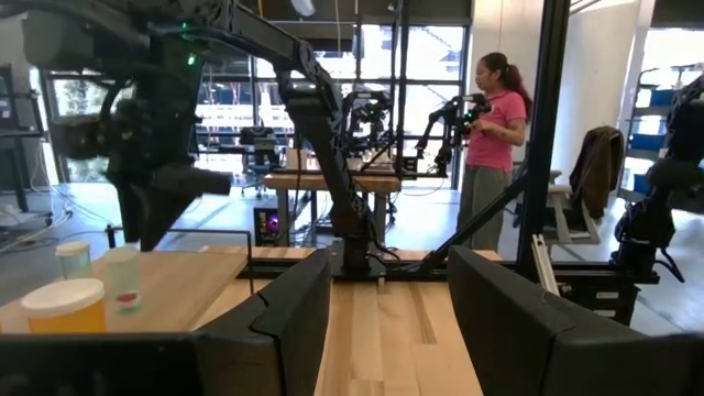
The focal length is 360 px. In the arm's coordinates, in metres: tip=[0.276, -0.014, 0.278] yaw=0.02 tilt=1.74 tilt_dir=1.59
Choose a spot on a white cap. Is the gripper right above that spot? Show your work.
White cap: pixel (64, 296)
Spot straight below the gripper: below the picture
Gap right in the picture ≈ -0.209 m
Gap up in the picture ≈ 0.123 m
Picture right, in the arm's axes = (cos(yaw), sin(yaw)) = (cos(0.02), sin(0.02)) = (1.000, 0.020)
Picture up, in the arm's axes = (-sin(yaw), cos(yaw)) = (-0.020, 1.000)
Move = gap right × picture right + gap up × picture up = -0.209 × (1.000, 0.020) + 0.123 × (-0.020, 1.000) = (-0.211, 0.119) m
Goal = tip + move = (0.276, -0.014) + (-0.211, 0.119) = (0.065, 0.105) m
Length of the move = √((-0.211)² + 0.119²) = 0.242 m
Lined up (within 0.02 m)? 0.242 ≥ 0.02, so no
